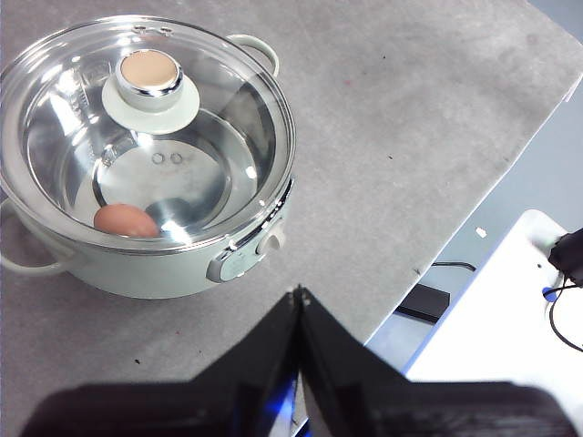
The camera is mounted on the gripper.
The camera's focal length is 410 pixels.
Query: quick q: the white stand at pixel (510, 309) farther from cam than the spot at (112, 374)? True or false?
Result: true
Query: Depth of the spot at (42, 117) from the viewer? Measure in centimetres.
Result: I'd say 34.0 cm.
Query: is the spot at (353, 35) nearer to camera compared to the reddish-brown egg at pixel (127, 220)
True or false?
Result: false
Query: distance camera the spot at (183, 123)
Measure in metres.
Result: 0.322 m.
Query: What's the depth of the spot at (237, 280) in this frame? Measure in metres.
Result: It's roughly 0.447 m from the lens.
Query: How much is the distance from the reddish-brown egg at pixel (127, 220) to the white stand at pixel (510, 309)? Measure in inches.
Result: That's roughly 17.0 in.
